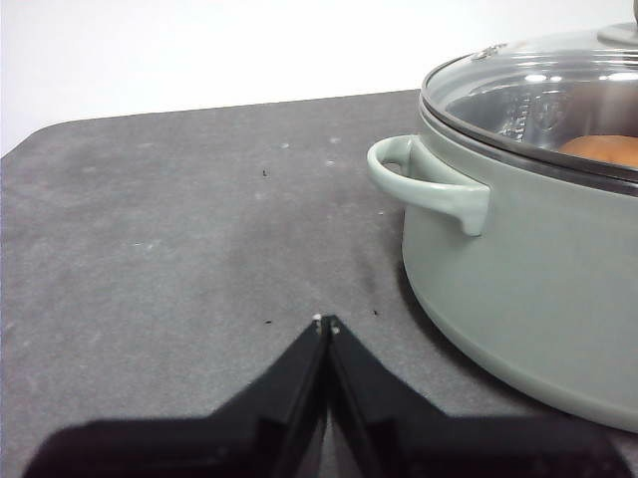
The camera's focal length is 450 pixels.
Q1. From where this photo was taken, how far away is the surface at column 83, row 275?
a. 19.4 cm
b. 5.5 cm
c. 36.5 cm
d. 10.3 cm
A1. c

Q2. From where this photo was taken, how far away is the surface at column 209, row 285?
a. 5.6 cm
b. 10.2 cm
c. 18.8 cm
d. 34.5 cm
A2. d

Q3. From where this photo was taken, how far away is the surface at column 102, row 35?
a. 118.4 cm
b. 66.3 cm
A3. b

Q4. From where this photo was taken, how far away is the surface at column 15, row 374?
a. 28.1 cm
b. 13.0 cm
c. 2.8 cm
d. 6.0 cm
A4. a

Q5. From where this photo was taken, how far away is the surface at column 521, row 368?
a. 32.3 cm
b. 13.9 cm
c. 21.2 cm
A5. c

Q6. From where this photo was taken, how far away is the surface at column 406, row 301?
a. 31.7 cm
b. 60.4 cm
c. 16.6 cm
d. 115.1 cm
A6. a

